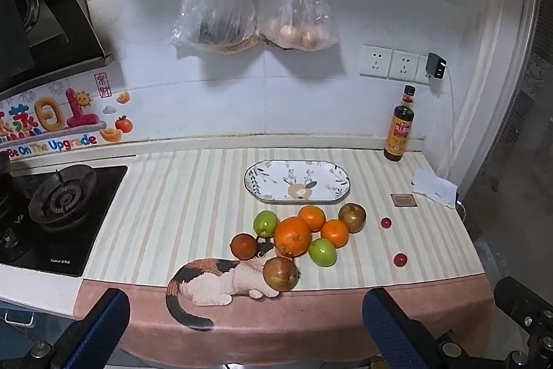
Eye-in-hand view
Pick the farther one: the plate at (295, 181) or the round brown fruit at (352, 215). plate
How far from the camera would you say the green apple at (265, 223) is (centimetres)? No need to be exact. Number only. 61
camera to the sauce bottle at (403, 115) distance pls
Give it in centimetres. No need to be exact. Number only. 69
How long is the plate at (295, 181), measured along its longest visible side (centimetres)? No need to be exact. Number only. 28
